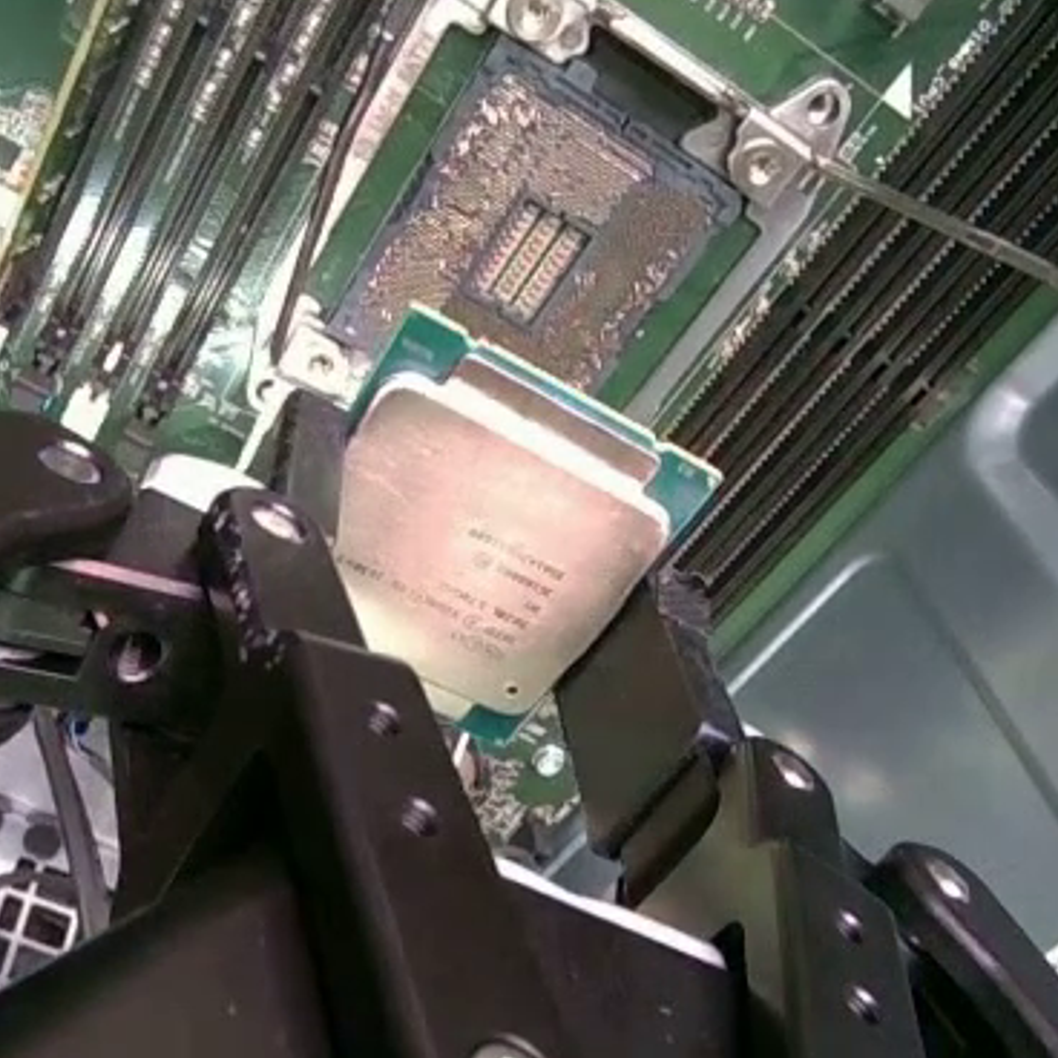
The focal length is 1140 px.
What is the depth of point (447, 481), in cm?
14.1
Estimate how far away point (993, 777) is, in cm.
18.3
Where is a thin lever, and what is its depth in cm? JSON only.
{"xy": [950, 228], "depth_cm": 15.6}
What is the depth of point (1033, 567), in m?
0.195
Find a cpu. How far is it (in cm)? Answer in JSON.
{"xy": [504, 564], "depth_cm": 14.8}
